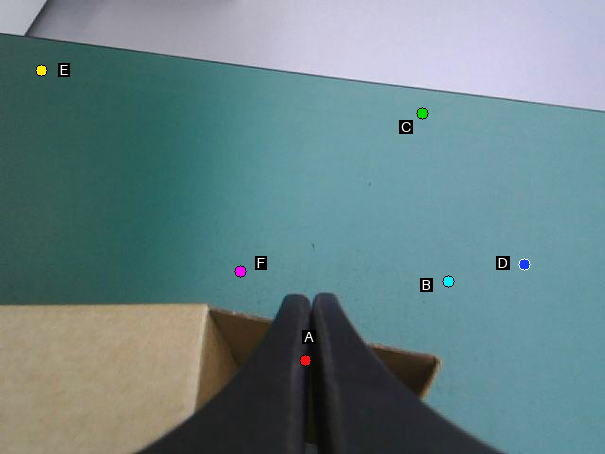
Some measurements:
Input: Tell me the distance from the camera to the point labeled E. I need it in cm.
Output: 51.9
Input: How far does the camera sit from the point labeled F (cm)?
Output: 40.8
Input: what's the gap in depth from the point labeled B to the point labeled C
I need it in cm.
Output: 9.7
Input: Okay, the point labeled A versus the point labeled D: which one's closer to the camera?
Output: point labeled A
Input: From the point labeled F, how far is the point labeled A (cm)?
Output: 32.2
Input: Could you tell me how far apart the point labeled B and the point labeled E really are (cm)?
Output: 48.0
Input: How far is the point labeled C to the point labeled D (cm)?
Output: 18.8
